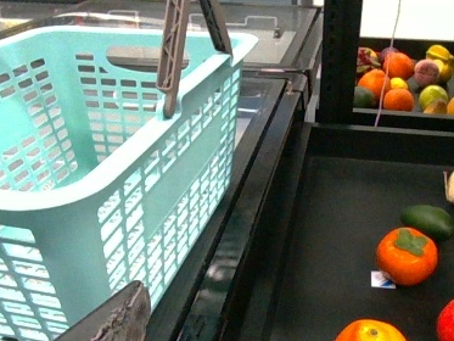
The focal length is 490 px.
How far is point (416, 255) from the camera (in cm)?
67.2
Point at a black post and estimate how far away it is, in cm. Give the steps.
Pixel: (335, 108)
Endpoints: (324, 11), (360, 13)
Size in the image = sqrt((360 - 324)**2 + (13 - 11)**2) = 36 px
True size ~ 7.3 cm
Depth = focal length * true size / size in the image = 490 * 7.3 / 36 = 99.4 cm
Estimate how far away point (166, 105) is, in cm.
35.0
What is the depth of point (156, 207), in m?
0.377
